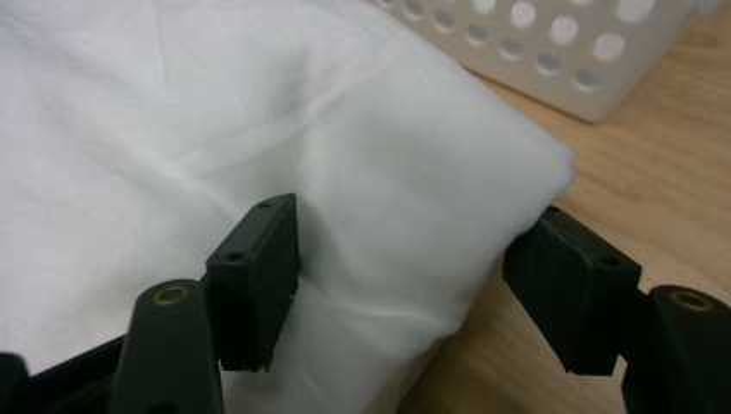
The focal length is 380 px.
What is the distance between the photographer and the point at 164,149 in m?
0.130

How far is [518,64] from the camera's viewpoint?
148mm

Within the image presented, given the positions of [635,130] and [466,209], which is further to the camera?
[635,130]

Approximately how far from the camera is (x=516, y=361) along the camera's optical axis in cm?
11.7

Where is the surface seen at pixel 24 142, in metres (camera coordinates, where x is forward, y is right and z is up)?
(0.144, -0.132, 0.025)

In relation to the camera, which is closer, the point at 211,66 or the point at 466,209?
the point at 466,209

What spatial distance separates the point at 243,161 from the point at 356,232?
0.045 metres

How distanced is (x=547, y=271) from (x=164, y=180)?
0.388 ft

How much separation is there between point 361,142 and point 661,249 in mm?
112

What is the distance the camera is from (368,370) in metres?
0.086

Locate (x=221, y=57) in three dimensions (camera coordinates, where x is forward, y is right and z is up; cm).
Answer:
(12.8, -4.9, 5.1)

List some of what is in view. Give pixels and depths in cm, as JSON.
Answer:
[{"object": "cloth", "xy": [259, 121], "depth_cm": 11.6}]

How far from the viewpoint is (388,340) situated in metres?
0.087

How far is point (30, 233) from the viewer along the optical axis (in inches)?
4.76

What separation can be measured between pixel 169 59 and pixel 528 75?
13.9 centimetres

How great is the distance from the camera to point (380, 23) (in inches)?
4.73

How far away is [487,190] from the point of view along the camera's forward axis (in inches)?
3.56
